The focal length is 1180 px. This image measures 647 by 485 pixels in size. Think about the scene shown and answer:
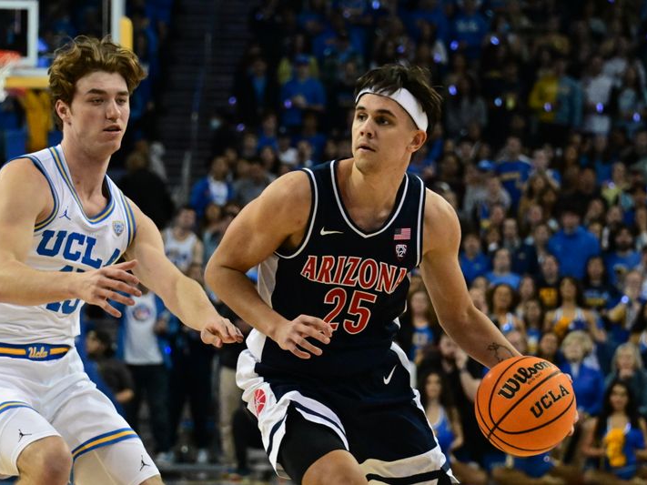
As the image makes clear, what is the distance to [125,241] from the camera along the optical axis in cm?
552

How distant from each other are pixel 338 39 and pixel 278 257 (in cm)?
1243

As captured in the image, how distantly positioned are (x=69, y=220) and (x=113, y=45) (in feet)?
2.90

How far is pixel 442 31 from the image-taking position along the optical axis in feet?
59.5

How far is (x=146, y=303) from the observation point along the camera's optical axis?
12.3 metres

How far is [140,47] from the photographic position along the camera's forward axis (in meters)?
17.6

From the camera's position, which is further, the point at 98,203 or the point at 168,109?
the point at 168,109

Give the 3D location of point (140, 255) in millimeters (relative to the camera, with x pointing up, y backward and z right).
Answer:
(-60, -5540, -859)

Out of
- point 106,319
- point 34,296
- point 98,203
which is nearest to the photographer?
point 34,296

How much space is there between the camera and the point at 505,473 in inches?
461

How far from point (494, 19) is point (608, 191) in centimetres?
446

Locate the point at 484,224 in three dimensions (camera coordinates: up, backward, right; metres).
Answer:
(0.22, -14.25, 1.95)

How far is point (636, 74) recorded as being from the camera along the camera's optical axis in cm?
1707

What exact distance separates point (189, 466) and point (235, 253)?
691cm

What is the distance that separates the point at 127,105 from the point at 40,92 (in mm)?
8309

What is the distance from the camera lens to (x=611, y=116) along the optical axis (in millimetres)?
17101

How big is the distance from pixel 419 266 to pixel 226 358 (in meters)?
5.88

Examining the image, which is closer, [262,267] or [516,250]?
[262,267]

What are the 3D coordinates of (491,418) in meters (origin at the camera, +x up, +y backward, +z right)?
(-0.85, -5.71, 0.82)

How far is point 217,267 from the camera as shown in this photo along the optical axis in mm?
5464

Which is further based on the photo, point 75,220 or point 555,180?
point 555,180

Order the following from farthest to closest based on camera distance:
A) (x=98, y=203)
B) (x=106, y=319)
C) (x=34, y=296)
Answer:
(x=106, y=319), (x=98, y=203), (x=34, y=296)

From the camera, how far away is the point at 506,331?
37.9ft
